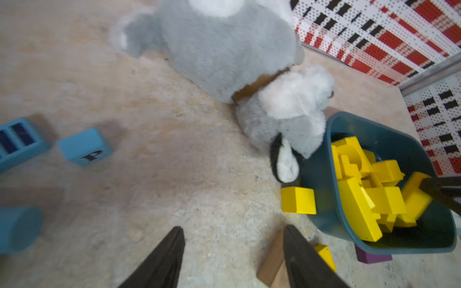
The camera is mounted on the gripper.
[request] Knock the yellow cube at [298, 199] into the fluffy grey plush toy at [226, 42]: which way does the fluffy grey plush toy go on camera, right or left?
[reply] left
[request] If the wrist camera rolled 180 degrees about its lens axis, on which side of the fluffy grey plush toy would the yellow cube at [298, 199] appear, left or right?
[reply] left
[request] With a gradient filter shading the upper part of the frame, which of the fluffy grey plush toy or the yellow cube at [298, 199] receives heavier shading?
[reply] the fluffy grey plush toy
